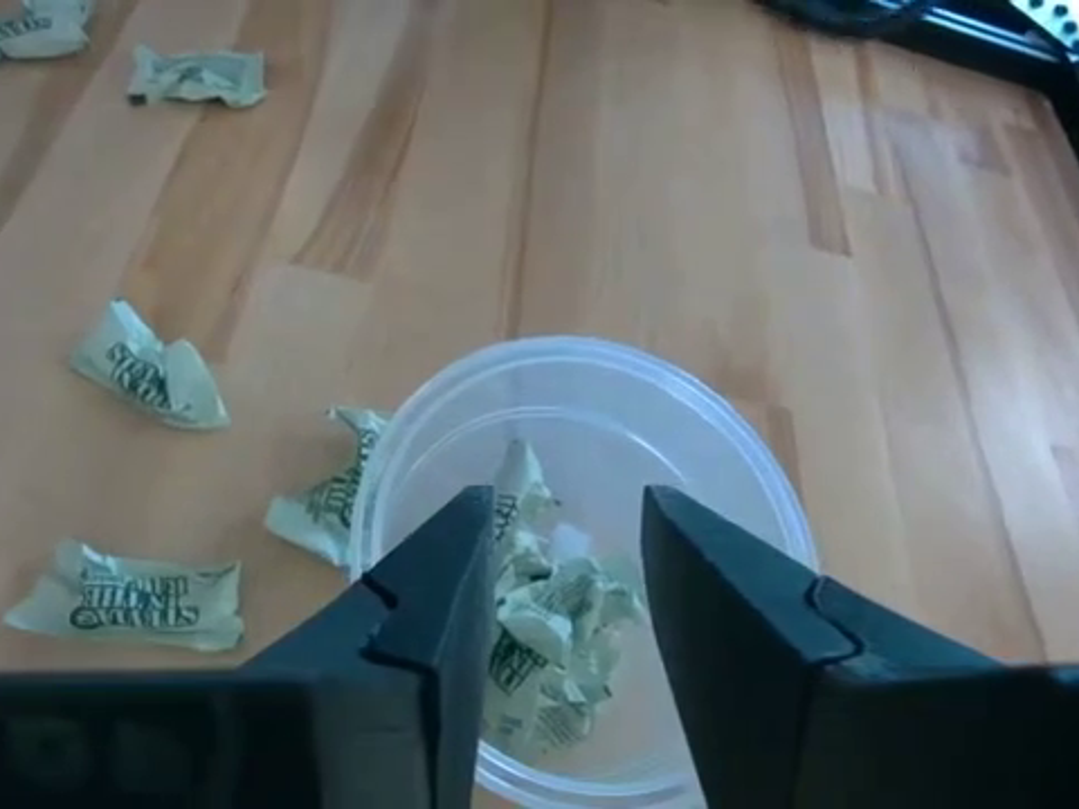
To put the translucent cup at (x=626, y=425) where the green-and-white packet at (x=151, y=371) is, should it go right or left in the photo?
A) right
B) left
B

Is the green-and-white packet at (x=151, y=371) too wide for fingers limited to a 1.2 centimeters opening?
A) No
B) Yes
B

